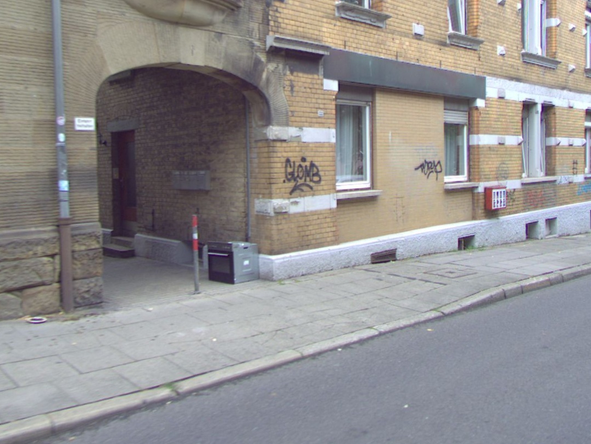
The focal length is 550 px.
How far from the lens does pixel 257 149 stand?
8518 mm

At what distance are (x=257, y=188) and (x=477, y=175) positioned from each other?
6.59 metres

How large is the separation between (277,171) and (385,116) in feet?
10.3

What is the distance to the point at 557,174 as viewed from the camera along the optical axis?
52.5ft

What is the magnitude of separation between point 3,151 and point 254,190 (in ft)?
13.3

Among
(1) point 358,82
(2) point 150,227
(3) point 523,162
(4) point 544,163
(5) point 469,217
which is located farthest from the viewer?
(4) point 544,163

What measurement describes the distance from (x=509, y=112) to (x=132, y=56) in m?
10.5

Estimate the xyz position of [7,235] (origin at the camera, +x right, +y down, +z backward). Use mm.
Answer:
(-3007, 150, -5410)

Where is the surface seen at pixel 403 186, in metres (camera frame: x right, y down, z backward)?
(2.10, -0.69, -11.08)

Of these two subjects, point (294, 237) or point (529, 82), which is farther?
point (529, 82)

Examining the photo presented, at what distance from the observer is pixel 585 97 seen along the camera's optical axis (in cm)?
1760

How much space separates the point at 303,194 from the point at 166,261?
3127 mm

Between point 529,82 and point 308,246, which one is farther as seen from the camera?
point 529,82

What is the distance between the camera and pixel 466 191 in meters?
12.9

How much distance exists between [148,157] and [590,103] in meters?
14.2

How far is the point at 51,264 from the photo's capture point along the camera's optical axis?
228 inches

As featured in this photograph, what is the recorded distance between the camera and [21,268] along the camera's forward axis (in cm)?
550

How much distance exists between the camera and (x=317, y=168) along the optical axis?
29.6 ft

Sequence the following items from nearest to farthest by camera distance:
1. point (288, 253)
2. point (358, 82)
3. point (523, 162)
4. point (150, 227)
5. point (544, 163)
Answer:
point (288, 253), point (358, 82), point (150, 227), point (523, 162), point (544, 163)

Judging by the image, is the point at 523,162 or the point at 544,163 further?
the point at 544,163

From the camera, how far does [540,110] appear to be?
15.4m

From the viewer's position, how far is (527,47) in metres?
14.4

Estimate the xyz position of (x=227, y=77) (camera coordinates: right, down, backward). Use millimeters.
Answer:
(-1025, -2076, -7997)
